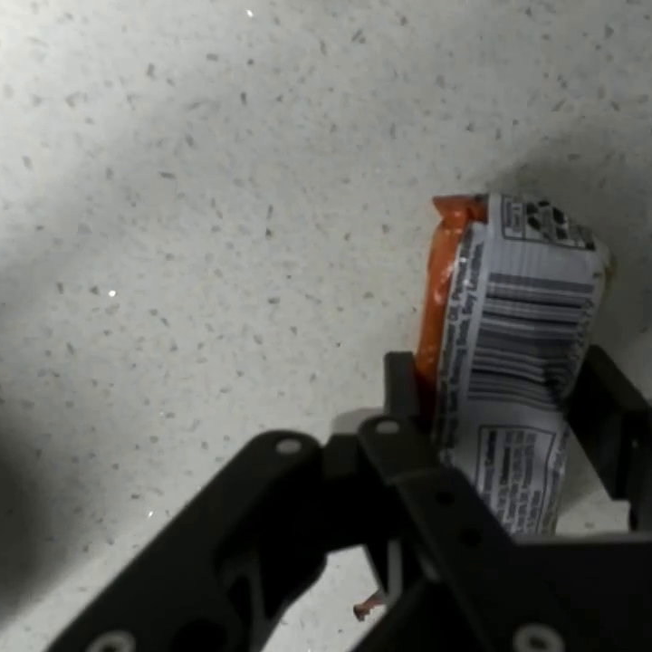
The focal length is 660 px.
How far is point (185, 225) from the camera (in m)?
0.183
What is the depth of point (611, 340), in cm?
21.4
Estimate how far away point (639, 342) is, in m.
0.215
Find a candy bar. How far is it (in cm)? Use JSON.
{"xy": [517, 349], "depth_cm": 14.9}
